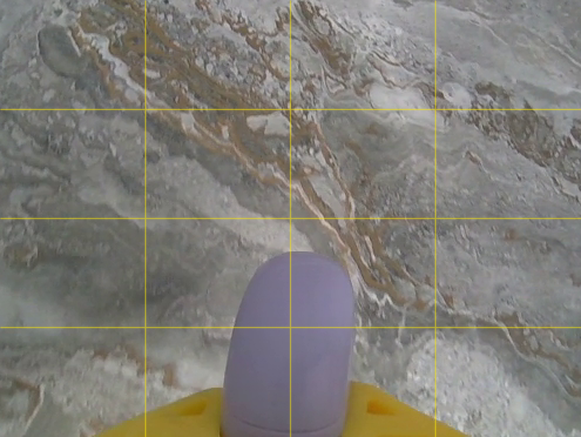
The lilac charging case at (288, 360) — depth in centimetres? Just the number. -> 6.9
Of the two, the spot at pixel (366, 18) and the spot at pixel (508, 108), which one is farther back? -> spot at pixel (508, 108)
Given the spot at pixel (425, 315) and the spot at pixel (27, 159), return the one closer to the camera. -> spot at pixel (27, 159)
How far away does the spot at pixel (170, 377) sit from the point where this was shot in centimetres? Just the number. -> 13.0
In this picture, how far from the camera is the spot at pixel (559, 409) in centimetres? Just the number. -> 20.8
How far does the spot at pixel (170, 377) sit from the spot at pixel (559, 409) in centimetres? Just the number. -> 18.0
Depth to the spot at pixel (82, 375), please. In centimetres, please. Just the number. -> 11.9
